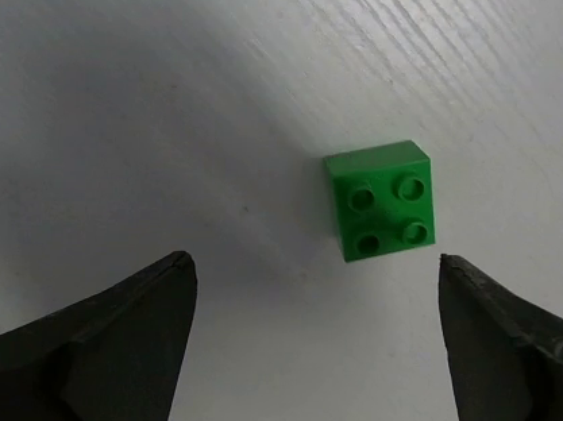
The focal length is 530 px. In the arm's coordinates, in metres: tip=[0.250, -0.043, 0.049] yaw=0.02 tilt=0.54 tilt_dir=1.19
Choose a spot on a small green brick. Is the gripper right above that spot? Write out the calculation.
Small green brick: at (381, 184)
Going straight down, the gripper lands at: (293, 211)
Gap right in the image ≈ 0.024 m
Gap up in the image ≈ 0.016 m
Image right, in the arm's axes = (cos(yaw), sin(yaw)) = (cos(0.02), sin(0.02)) = (1.000, 0.020)
Image up, in the arm's axes = (-sin(yaw), cos(yaw)) = (-0.020, 1.000)
Move = gap right × image right + gap up × image up = 0.024 × (1.000, 0.020) + 0.016 × (-0.020, 1.000) = (0.024, 0.016) m
Goal = tip + move = (0.250, -0.043) + (0.024, 0.016) = (0.274, -0.027) m
Distance to move = √(0.024² + 0.016²) = 0.029 m
Lined up (within 0.02 m)? 0.029 ≥ 0.02, so no
